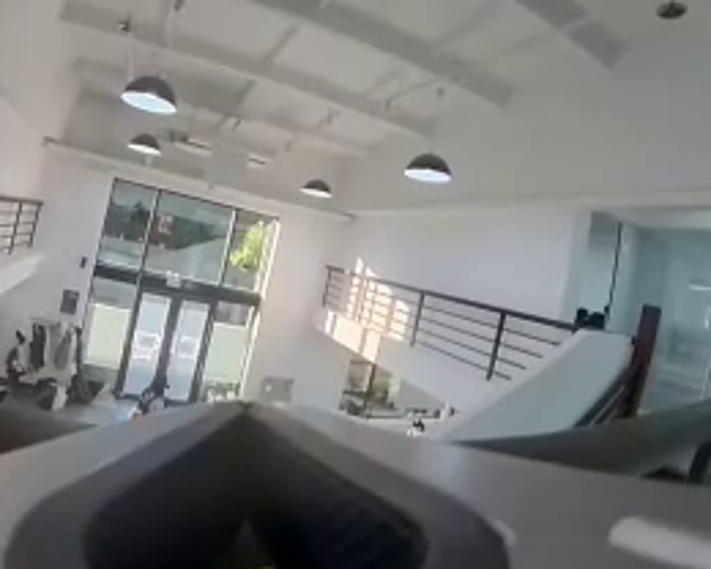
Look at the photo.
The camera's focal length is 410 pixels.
Query: How far back from the lens is the spot at pixel [203, 233]?
[1] 6.86 m
[2] 4.46 m
[3] 2.90 m
Result: [1]
Query: Please report the distance between the lens and the spot at pixel [200, 88].
[1] 10.43 m
[2] 5.26 m
[3] 2.66 m
Result: [2]
Query: From where this photo was taken, how far away is the spot at pixel [419, 346]?
[1] 5.69 m
[2] 11.02 m
Result: [1]
